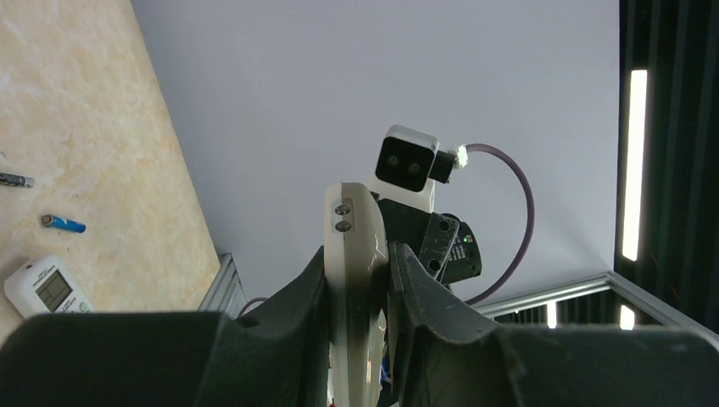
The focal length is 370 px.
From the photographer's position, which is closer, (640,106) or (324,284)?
(324,284)

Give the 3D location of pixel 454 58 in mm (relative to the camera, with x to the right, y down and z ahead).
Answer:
(181, -296, 747)

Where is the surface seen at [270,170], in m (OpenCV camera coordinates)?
(-0.200, -0.069, 0.777)

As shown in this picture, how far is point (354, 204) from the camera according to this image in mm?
131

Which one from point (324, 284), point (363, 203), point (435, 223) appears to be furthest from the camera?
point (435, 223)

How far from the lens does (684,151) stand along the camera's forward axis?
1880mm

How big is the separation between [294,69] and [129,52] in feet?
0.912

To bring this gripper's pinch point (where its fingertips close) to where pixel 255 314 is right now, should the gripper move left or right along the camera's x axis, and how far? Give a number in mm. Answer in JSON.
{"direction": "left", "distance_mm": 24}

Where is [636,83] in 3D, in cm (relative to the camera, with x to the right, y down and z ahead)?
(151.5, -67.1, 202.5)

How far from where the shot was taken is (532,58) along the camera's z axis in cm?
76.4

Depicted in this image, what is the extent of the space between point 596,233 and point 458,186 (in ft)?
1.287

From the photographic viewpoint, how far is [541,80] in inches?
30.68

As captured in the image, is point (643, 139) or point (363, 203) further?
point (643, 139)

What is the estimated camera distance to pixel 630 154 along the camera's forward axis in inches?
85.67

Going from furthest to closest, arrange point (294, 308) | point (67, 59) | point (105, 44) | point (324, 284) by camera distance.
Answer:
point (105, 44) > point (67, 59) > point (324, 284) > point (294, 308)

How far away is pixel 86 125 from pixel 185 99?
30.9 cm

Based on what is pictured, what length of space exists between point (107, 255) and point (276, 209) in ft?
1.332

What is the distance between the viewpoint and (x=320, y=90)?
0.738 metres

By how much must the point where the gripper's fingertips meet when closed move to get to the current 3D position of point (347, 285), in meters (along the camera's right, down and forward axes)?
(-0.006, 0.006, -0.035)

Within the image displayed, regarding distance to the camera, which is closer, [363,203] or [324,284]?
[324,284]

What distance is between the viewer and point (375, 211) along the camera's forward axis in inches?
5.36

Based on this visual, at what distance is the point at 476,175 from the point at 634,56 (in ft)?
6.092

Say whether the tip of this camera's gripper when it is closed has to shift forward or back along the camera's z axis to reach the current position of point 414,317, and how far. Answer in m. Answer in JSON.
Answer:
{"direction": "back", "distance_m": 0.067}

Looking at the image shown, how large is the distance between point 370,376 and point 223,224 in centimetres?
74.6

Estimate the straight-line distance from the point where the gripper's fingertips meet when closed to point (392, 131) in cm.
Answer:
15.5

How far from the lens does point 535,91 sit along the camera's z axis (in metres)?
0.786

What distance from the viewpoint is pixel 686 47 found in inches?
67.46
